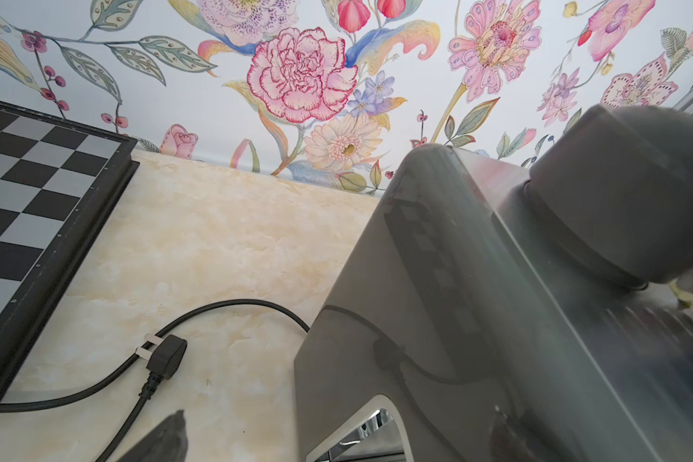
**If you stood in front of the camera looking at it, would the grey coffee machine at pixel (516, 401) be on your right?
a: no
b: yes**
a

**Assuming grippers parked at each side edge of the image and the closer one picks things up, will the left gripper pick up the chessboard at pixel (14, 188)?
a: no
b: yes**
b

